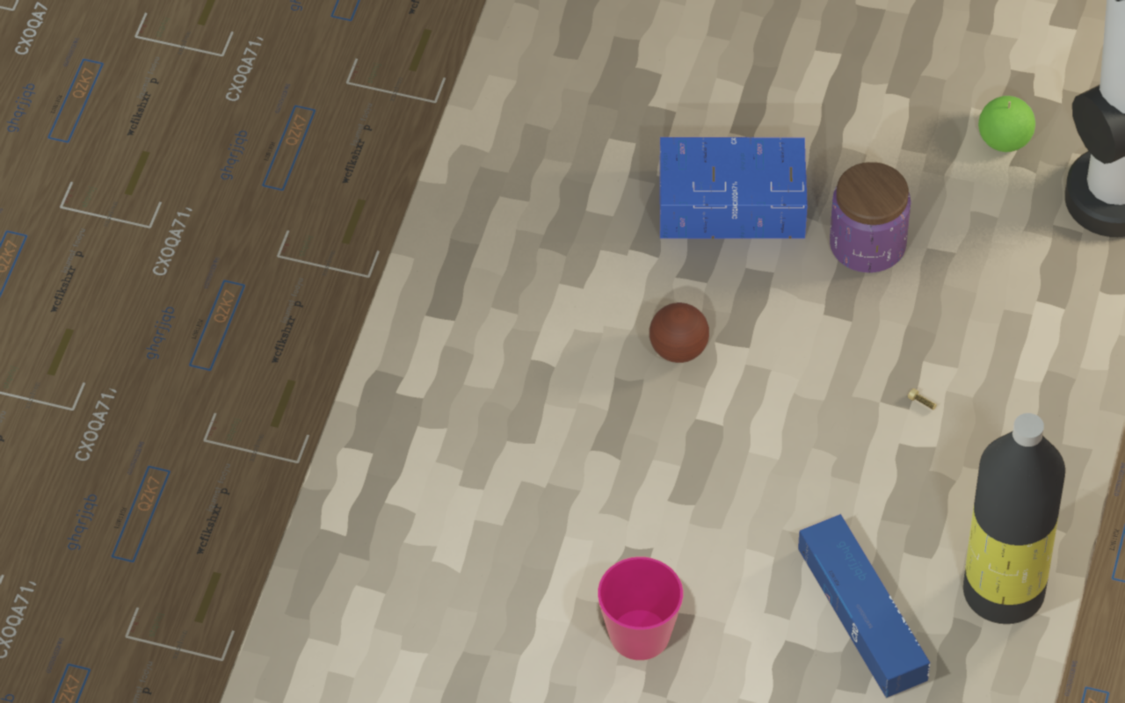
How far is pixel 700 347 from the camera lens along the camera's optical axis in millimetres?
4591

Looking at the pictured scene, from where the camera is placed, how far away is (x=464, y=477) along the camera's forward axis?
4540 millimetres

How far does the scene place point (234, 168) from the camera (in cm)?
562.5

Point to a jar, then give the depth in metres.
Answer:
[870, 217], 4.611 metres

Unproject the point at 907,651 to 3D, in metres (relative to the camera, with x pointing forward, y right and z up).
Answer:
(4.365, 0.360, -0.313)

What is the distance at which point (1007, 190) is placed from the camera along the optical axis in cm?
476.0

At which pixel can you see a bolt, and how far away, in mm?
(921, 399), 4584 mm

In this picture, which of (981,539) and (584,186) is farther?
(584,186)

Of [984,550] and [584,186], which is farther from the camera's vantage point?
[584,186]

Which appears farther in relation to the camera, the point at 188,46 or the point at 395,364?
the point at 188,46

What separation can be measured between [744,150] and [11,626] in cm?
116.9

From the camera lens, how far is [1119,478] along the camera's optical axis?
5.328m

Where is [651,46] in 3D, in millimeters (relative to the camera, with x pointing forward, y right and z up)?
(4885, 104, 357)

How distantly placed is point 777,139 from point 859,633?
2.094 feet

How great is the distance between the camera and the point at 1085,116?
4611mm

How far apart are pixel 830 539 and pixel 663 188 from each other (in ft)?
1.586

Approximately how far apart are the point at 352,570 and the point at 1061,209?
923 millimetres

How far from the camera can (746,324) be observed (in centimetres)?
465.5

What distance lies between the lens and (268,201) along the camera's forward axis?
559.2cm
